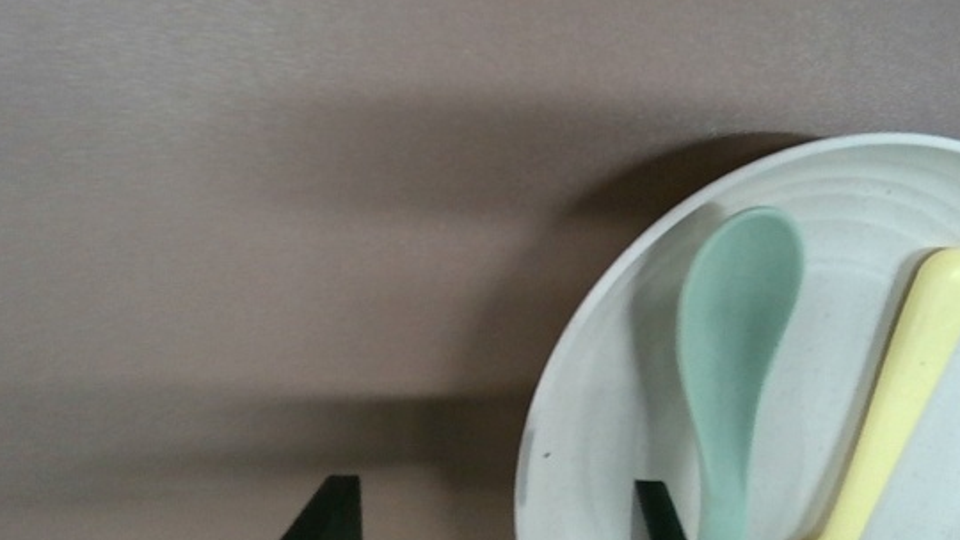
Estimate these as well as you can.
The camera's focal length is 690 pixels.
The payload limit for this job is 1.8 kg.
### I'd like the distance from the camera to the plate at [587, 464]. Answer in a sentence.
Its depth is about 20.9 cm.

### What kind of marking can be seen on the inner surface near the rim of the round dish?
It has faint curved ridges that follow the rim.

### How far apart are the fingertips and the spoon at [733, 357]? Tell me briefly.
Roughly 8.3 cm.

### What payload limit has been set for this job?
The payload limit is 1.8 kg.

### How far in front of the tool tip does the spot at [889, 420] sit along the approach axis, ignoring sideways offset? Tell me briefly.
Estimated 5.7 cm.

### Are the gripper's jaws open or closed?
The gripper is open, with a gap between its two dark tips.

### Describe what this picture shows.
A white round plate holding a pale green spoon and a yellow utensil handle sits on a brownish surface, with two dark gripper tips at the bottom edge.

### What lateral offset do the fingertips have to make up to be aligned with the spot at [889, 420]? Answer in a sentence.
That's 12.3 cm right.

